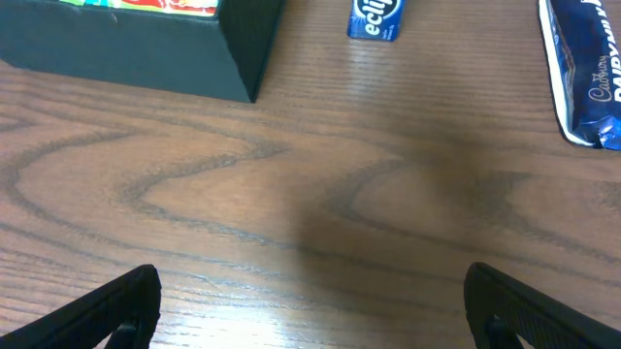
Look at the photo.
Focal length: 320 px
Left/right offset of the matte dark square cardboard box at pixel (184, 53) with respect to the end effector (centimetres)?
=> Around 7.5 cm left.
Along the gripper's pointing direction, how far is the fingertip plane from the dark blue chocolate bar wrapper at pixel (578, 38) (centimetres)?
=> Roughly 16.1 cm.
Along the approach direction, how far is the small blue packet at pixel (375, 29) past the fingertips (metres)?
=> 0.185 m along the approach axis.
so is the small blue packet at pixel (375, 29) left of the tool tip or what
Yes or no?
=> No.
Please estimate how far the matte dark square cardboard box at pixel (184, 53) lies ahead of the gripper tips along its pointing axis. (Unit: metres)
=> Still 0.130 m.
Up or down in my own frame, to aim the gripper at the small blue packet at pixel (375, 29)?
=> For pointing at the small blue packet at pixel (375, 29), the required vertical shift in the gripper's frame is up.
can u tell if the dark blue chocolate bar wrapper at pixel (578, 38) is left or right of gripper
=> For the dark blue chocolate bar wrapper at pixel (578, 38), it's right.
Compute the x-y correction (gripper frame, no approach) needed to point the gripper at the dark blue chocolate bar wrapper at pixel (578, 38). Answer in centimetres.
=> In the end effector's frame, pointing the fingers straight at the dark blue chocolate bar wrapper at pixel (578, 38) calls for a shift of 18.3 cm right and 6.7 cm up.
